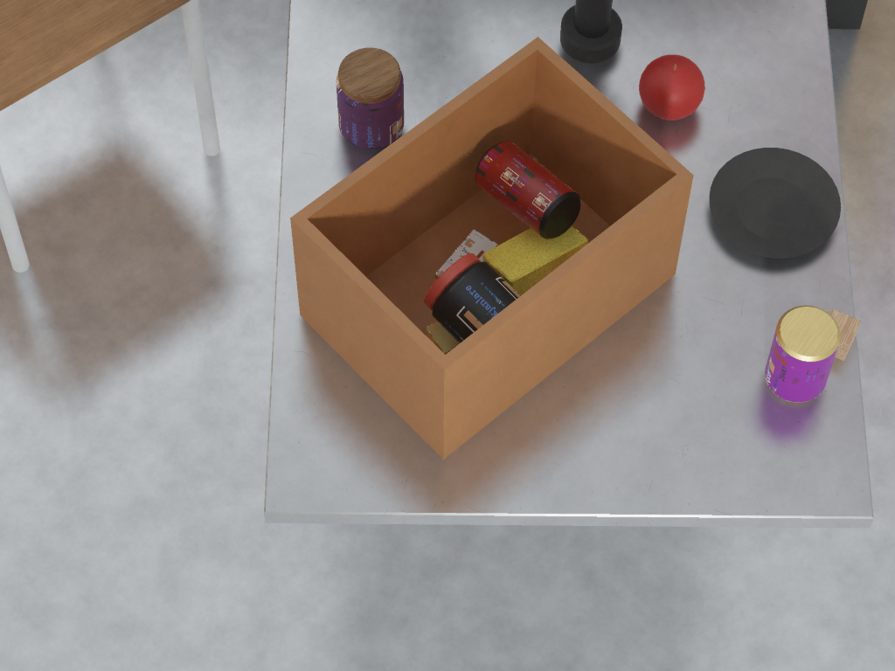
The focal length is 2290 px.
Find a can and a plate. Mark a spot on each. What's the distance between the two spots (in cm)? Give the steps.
Can: at (528, 190), depth ≈ 268.1 cm
Plate: at (774, 203), depth ≈ 283.7 cm
Difference across the image ≈ 31.2 cm
Depth difference = 283.7 − 268.1 = 15.6 cm
Distance = √(difference across the image² + depth difference²) = √(31.2² + 15.6²) = 34.9 cm
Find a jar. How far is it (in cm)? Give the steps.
Position in the image: (370, 98)
Opposite edges: (367, 48), (373, 147)
Span in the image = √((373 − 367)² + (147 − 48)²) = 99 px
True span ≈ 12.8 cm
Depth = focal length × true span ÷ span in the image = 2290 × 12.8 ÷ 99 = 296.1 cm
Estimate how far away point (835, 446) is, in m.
2.678
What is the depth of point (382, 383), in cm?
267.0
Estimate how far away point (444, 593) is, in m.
3.476
